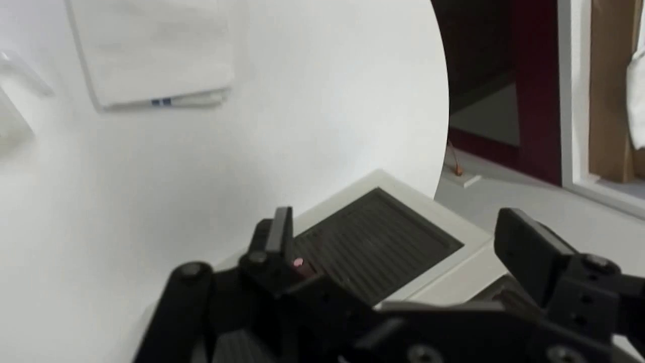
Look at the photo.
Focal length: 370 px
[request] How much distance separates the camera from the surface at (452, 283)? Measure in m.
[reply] 0.419
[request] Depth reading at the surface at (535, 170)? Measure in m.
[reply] 1.007
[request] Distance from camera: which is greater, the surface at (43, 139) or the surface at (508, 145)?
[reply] surface at (508, 145)
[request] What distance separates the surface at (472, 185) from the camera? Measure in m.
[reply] 1.038
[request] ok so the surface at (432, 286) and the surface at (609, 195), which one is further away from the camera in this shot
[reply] surface at (609, 195)
